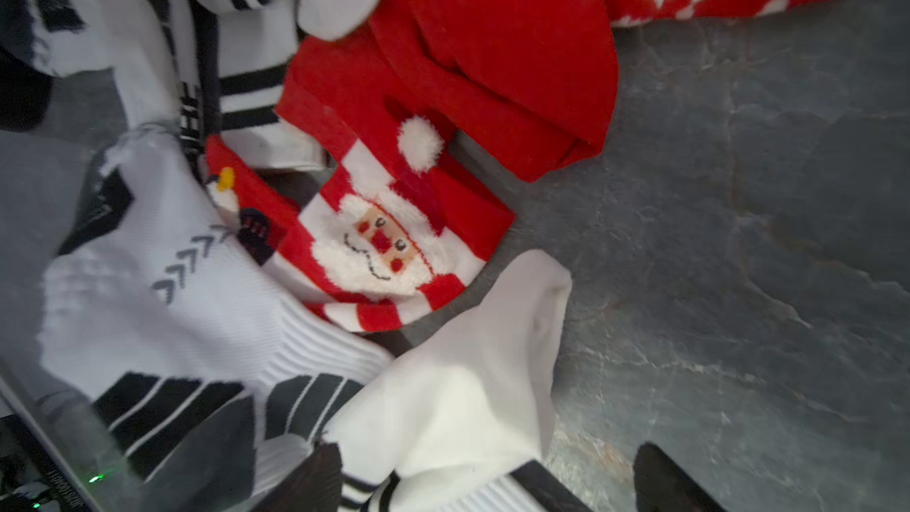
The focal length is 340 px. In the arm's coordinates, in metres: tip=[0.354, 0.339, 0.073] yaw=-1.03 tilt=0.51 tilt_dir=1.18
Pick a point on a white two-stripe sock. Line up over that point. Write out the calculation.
White two-stripe sock: at (468, 378)
Going straight down, the gripper lands at: (508, 424)
Error right in the image ≈ -0.014 m
Error up in the image ≈ 0.014 m
Image right, in the arm's axes = (cos(yaw), sin(yaw)) = (cos(-1.03), sin(-1.03)) = (0.515, -0.857)
Image up, in the arm's axes = (-sin(yaw), cos(yaw)) = (0.857, 0.515)
Move = error right × image right + error up × image up = -0.014 × (0.515, -0.857) + 0.014 × (0.857, 0.515) = (0.005, 0.019) m
New position = tip + move = (0.354, 0.339) + (0.005, 0.019) = (0.359, 0.358) m
Distance to move = √(0.005² + 0.019²) = 0.01965 m
Lined up to begin with (within 0.02 m)? 0.01965 < 0.02, so yes
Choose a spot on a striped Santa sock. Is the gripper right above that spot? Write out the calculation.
Striped Santa sock: at (383, 245)
Going straight down, the gripper lands at: (508, 424)
Error right in the image ≈ -0.062 m
Error up in the image ≈ 0.058 m
Image right, in the arm's axes = (cos(yaw), sin(yaw)) = (cos(-1.03), sin(-1.03)) = (0.515, -0.857)
Image up, in the arm's axes = (-sin(yaw), cos(yaw)) = (0.857, 0.515)
Move = error right × image right + error up × image up = -0.062 × (0.515, -0.857) + 0.058 × (0.857, 0.515) = (0.018, 0.083) m
New position = tip + move = (0.354, 0.339) + (0.018, 0.083) = (0.372, 0.422) m
Distance to move = √(0.018² + 0.083²) = 0.085 m
Lined up (within 0.02 m)? 0.085 ≥ 0.02, so no
